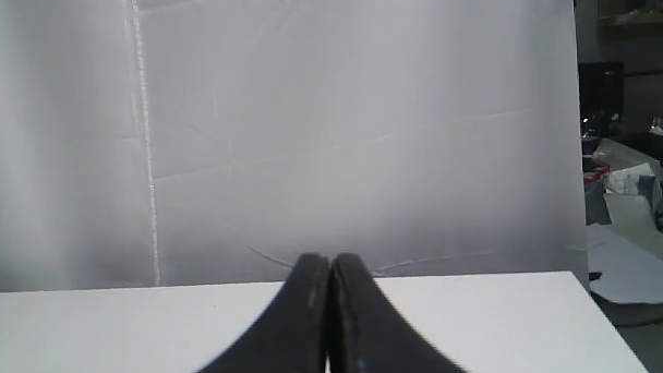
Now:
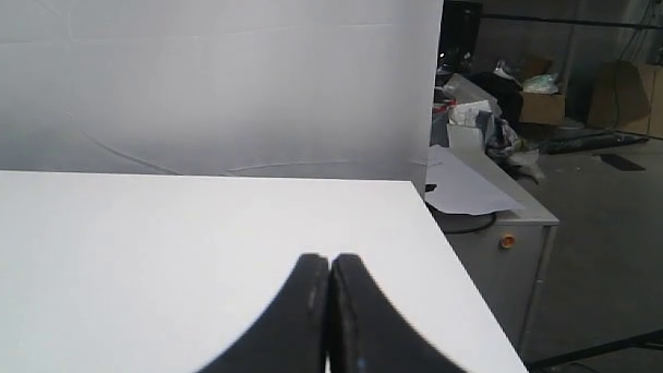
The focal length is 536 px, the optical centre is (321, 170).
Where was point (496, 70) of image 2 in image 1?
[653, 128]
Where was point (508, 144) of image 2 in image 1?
out of view
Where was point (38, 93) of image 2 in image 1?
[206, 214]
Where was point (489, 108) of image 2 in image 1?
[651, 172]
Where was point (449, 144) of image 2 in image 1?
[611, 219]
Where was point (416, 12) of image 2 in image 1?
[550, 97]
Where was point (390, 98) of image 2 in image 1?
[535, 185]
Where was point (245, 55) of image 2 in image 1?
[382, 159]
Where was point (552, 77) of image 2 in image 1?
out of view
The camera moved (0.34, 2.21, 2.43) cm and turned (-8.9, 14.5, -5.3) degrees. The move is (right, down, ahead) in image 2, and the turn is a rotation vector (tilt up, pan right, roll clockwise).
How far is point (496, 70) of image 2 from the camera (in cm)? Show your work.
Match in image 1: (653, 128)
Lens distortion: small
Without the rotation = (653, 128) rotated by (8.9, -14.5, 5.3) degrees = (498, 74)
Parallax in y = 74 - 70 = 4 px, too small to triangulate
Estimated depth ≈ 351.9 cm
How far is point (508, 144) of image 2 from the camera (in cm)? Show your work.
Match in image 1: out of view, so can't triangulate
Estimated depth ≈ 281.9 cm
